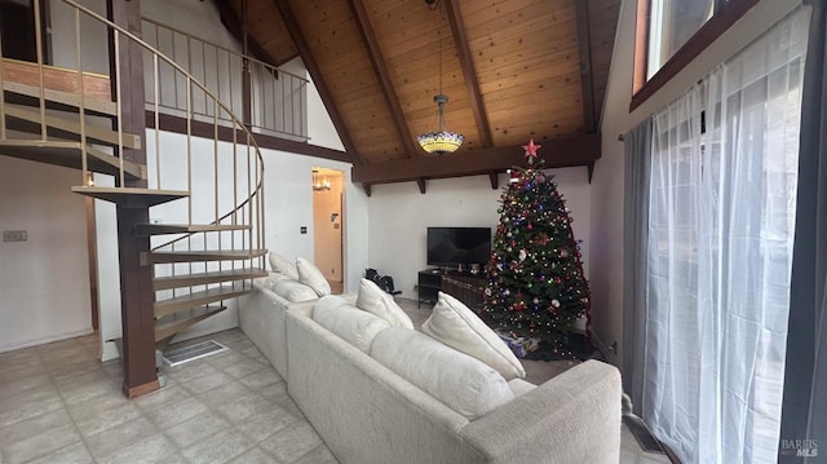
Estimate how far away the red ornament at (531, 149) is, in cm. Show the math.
Opposite edges: (526, 158), (540, 144)
Real size: about 20.6 cm
Size in pixels = sqrt((540 - 526)^2 + (158 - 144)^2) = 20 px
Focal length: about 320 px
Depth = focal length * real size / size in pixels = 320 * 20.6 / 20 = 329.6 cm
